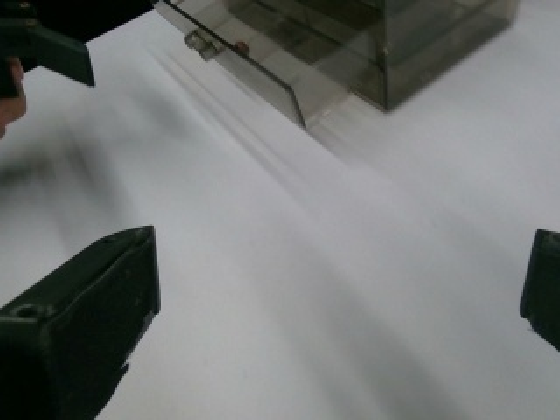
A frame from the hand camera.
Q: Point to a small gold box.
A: No small gold box visible
Q: Can you see the box? (Y/N)
A: Y
